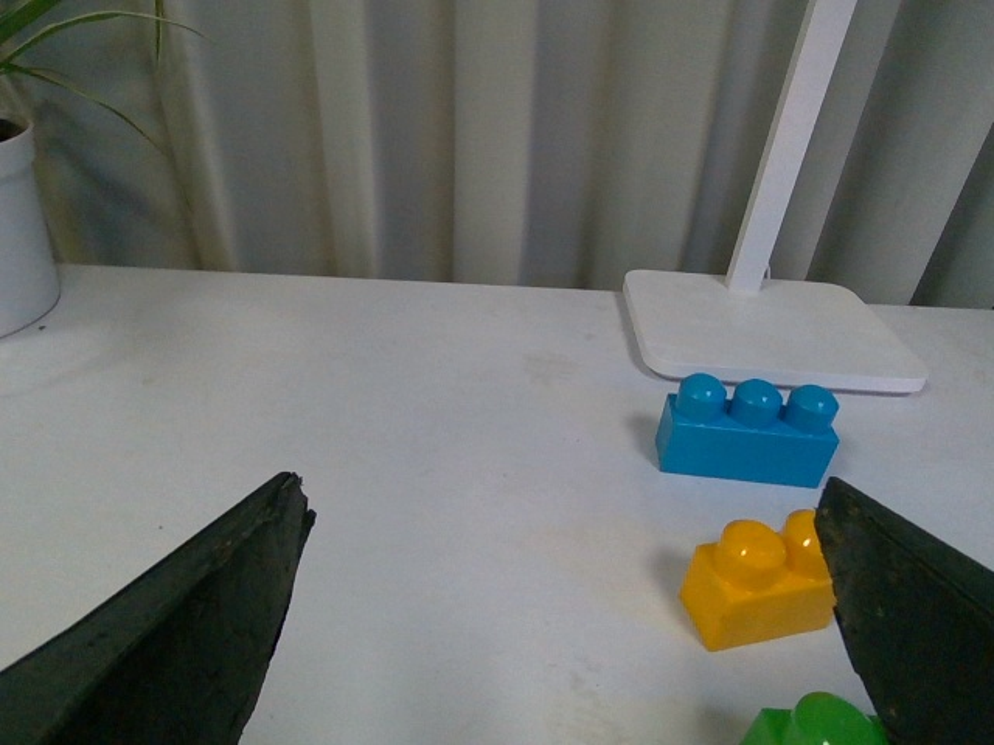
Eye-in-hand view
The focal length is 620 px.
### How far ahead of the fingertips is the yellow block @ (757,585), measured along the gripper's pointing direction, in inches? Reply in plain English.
The gripper's remaining advance to be level with the yellow block @ (757,585) is 3.9 inches.

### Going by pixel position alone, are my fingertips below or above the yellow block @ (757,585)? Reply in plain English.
The fingertips appear above the yellow block @ (757,585) in the picture.

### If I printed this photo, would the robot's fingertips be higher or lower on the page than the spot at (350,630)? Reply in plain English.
The robot's fingertips are higher in the photo.

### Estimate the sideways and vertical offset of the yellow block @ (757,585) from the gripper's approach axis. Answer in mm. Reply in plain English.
The sideways and vertical offset from the gripper's axis to the yellow block @ (757,585) is 98 millimetres to the right and 134 millimetres down.

